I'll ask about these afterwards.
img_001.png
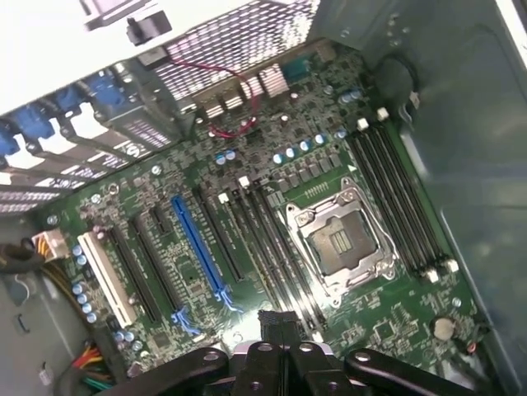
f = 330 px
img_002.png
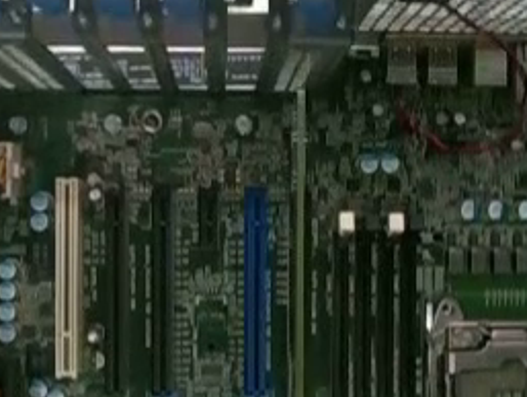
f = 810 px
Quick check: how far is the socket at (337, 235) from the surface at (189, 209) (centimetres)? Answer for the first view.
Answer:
13.6 cm.
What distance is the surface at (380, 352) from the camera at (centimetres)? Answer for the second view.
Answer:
36.5 cm.
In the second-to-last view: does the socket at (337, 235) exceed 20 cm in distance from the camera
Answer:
Yep.
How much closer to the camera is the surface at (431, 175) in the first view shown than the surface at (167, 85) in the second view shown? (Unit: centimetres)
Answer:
6.5 cm.
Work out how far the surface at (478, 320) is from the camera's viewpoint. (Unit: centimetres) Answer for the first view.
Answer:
30.3 cm.
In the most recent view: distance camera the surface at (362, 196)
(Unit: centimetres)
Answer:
36.9 cm.
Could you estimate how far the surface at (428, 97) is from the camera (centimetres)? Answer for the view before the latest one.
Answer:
24.2 cm.
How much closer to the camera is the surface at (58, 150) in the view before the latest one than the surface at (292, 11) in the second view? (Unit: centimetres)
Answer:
6.8 cm.
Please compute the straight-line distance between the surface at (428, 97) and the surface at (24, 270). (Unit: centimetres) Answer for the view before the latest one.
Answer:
32.1 cm.
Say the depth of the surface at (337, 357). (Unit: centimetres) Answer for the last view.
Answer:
36.4 cm.
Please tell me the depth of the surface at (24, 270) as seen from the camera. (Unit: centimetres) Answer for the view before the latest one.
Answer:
22.8 cm.
